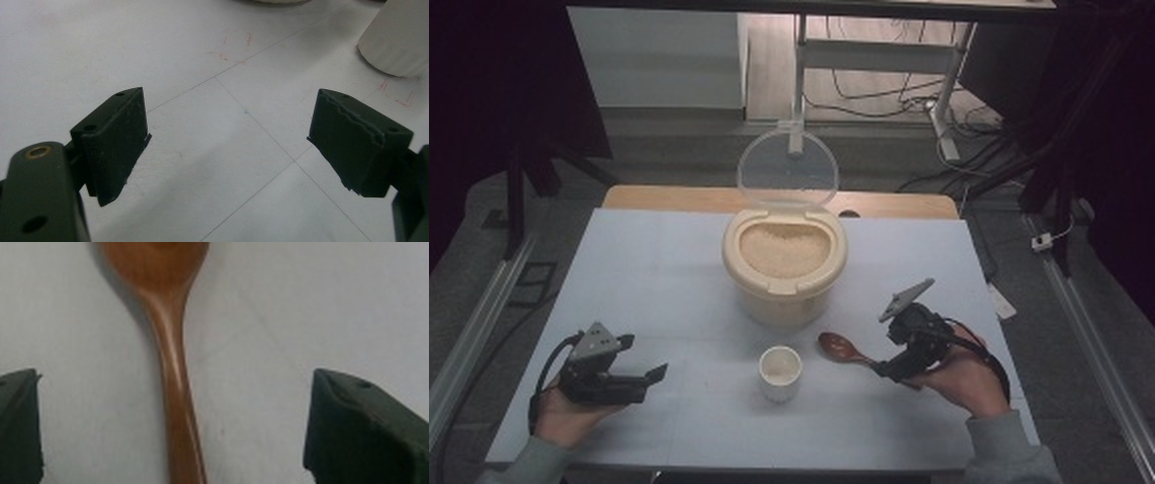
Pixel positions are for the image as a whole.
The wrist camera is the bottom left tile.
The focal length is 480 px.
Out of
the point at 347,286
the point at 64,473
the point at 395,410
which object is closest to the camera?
the point at 395,410

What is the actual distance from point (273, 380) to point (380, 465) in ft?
0.30

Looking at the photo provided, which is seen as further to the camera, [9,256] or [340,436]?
[9,256]

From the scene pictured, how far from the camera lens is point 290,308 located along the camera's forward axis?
17.8cm

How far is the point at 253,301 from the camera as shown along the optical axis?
17.6 cm

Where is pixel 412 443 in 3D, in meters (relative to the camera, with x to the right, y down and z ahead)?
(0.029, 0.012, 0.076)

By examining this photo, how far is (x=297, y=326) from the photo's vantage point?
0.18 meters

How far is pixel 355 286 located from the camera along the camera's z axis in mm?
183

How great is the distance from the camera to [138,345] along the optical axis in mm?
167

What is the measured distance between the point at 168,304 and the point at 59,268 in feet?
0.14

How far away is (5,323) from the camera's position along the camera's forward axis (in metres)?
0.16

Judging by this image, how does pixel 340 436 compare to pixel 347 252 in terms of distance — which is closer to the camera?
pixel 340 436

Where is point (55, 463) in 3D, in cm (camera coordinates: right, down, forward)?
(-5.5, 3.5, 15.7)

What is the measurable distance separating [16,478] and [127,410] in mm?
86

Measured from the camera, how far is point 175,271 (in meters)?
0.16

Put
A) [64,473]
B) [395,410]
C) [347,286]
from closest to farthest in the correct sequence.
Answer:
1. [395,410]
2. [64,473]
3. [347,286]

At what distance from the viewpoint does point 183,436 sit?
0.16 m

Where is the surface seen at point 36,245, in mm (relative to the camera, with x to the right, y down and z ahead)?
(-65, -43, 166)

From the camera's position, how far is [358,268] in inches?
7.26

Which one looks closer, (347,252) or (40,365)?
(40,365)

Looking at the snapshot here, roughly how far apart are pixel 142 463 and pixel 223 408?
34 millimetres

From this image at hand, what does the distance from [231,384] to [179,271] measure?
44 mm

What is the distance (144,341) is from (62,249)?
0.150ft
